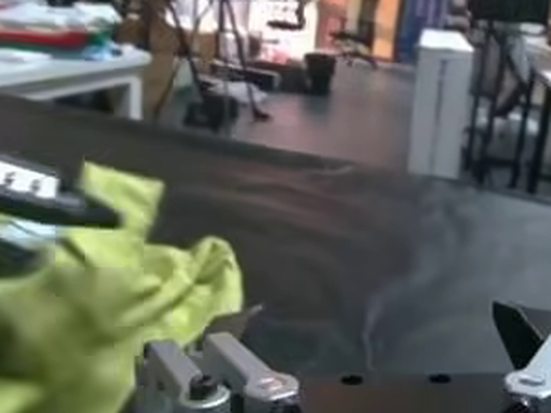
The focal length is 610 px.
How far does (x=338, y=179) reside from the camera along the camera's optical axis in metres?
0.654

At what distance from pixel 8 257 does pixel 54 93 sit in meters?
1.024

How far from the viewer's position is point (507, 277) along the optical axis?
46.1 centimetres

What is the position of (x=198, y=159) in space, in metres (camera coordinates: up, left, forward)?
(0.053, 0.083, 0.685)

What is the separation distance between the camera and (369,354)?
362mm

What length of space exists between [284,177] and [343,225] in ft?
0.435

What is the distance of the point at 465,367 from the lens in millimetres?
353

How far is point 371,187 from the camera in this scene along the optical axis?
634 mm

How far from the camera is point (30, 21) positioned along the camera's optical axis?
4.173ft

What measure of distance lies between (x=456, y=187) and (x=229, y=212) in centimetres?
26.0

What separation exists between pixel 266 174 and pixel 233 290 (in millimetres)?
279

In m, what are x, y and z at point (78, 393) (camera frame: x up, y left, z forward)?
(-0.083, 0.086, 0.289)

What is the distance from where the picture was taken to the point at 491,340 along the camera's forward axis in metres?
0.381

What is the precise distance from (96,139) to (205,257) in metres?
0.381

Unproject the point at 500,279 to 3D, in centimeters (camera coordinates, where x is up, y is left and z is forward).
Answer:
(-5.7, -17.5, 45.7)

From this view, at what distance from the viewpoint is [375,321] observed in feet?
1.303

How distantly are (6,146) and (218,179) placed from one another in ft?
0.780

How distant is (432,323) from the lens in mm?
397
